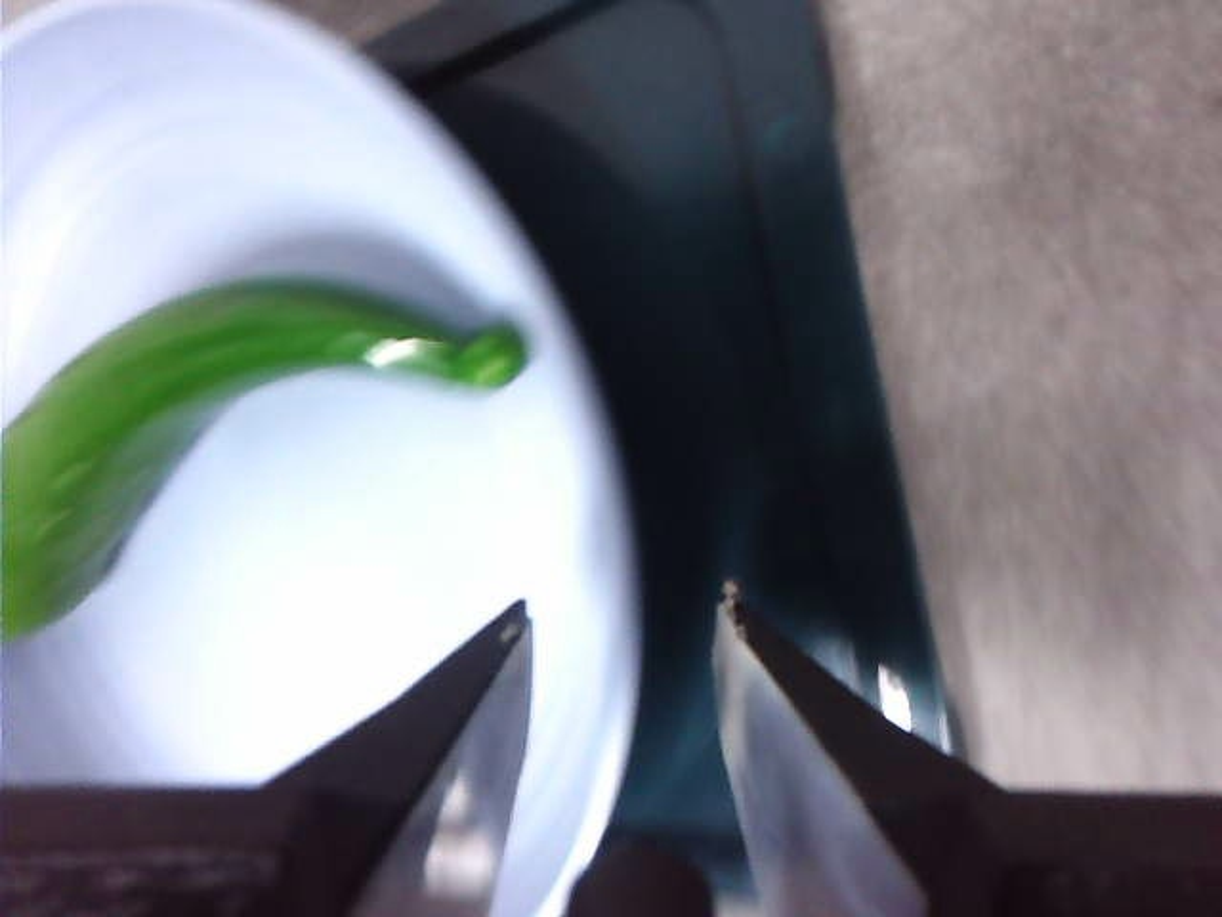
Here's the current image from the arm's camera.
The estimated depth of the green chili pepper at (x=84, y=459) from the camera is 172 millimetres.
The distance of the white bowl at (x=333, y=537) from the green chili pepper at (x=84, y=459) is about 50 millimetres.
